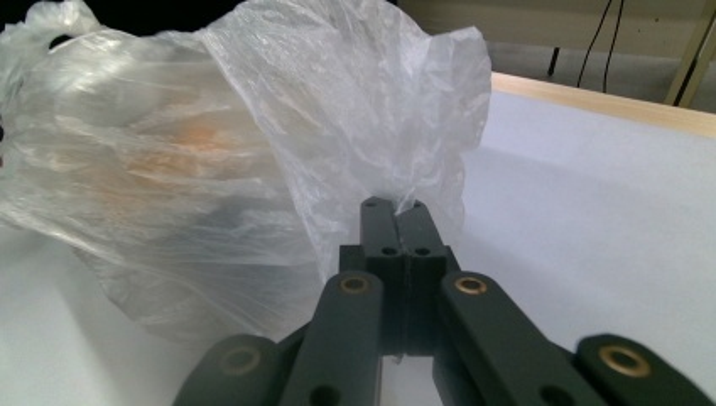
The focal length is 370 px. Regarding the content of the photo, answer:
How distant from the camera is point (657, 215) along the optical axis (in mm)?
236

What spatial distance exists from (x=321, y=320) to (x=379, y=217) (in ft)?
0.145

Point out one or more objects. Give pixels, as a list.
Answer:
- film (401, 205)

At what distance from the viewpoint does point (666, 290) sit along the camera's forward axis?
0.202m

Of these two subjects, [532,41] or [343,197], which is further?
[532,41]

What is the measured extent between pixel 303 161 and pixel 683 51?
4.930 feet

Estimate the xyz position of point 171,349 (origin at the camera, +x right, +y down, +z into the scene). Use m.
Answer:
(-0.122, 0.096, 0.241)

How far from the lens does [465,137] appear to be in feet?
0.517

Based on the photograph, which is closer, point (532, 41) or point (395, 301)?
point (395, 301)

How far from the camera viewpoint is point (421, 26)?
1.666 metres

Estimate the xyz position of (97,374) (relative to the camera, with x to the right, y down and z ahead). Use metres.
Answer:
(-0.171, 0.112, 0.239)

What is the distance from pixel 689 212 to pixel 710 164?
53mm

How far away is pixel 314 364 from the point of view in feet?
0.172

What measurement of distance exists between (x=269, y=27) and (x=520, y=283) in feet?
0.649

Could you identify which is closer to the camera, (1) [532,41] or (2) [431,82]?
(2) [431,82]

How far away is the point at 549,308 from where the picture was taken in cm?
20.9

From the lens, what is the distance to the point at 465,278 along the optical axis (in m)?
0.073

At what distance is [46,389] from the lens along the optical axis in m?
0.239
